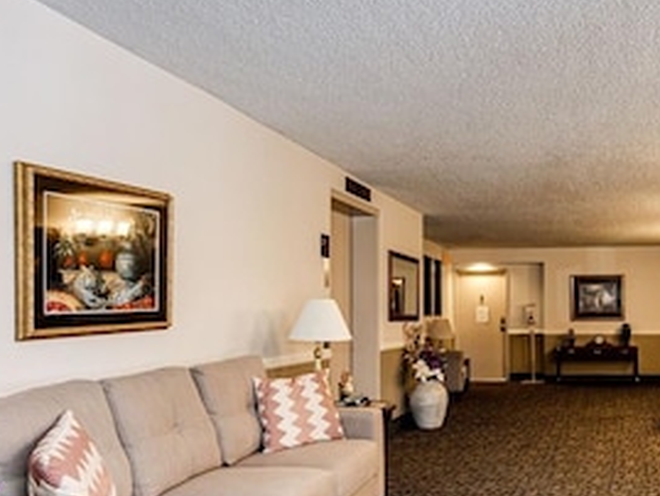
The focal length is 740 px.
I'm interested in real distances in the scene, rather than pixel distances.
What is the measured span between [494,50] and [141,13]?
1543 mm

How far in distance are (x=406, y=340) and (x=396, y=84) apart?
4.79m

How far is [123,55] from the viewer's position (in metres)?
3.81

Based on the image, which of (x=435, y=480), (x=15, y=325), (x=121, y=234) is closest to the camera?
(x=15, y=325)

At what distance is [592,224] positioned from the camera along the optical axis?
9541mm

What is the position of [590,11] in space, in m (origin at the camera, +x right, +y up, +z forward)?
(1.08, 0.98, 3.02)

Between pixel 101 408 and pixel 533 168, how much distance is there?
4.14 metres

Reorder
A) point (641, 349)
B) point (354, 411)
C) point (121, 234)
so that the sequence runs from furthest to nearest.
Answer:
point (641, 349), point (354, 411), point (121, 234)

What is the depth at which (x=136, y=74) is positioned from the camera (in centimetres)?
389

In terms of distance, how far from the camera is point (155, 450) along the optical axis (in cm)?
325

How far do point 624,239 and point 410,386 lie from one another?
5102mm

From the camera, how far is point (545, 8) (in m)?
3.03

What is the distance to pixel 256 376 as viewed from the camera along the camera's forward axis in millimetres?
4335

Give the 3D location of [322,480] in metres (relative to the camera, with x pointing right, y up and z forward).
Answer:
(-0.02, -1.06, 3.38)

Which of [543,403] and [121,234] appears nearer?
[121,234]

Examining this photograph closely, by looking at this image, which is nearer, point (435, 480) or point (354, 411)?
point (354, 411)

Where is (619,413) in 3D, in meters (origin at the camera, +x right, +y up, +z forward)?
(3.50, -2.00, 8.42)

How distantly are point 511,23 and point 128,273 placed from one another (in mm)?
2089

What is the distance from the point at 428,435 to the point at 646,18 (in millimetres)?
5159

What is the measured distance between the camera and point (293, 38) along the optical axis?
3530 mm

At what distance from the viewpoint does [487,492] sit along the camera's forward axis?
16.0ft

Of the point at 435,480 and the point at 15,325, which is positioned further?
the point at 435,480

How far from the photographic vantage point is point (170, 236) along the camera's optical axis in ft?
13.1
